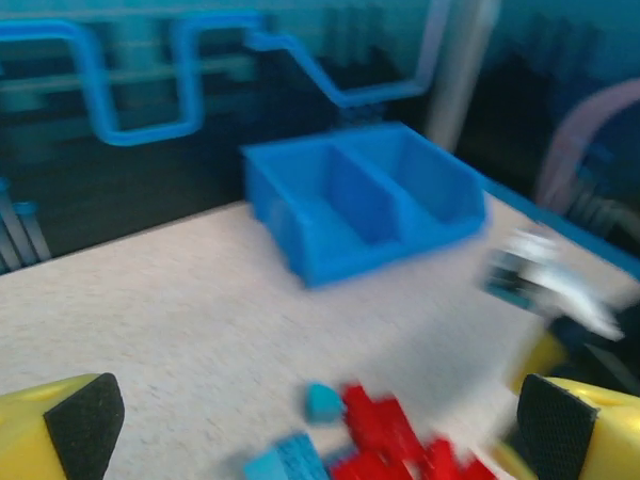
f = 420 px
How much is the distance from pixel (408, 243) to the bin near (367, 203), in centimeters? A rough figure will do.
Straight-line distance, pixel (408, 243) to the bin near (367, 203): 9 cm.

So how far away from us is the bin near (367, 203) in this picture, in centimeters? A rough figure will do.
The bin near (367, 203) is at a depth of 62 cm.

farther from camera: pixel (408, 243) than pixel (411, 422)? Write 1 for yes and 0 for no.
1

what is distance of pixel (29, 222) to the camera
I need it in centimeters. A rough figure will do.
The photo places pixel (29, 222) at a depth of 53 cm.

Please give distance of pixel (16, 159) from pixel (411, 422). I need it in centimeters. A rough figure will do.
The vector from pixel (16, 159) to pixel (411, 422) has a length of 54 cm.

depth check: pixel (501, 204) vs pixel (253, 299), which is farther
Between pixel (501, 204) and pixel (253, 299), the one lying at greater depth is pixel (501, 204).

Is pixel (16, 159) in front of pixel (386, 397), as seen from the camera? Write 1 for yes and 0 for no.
0

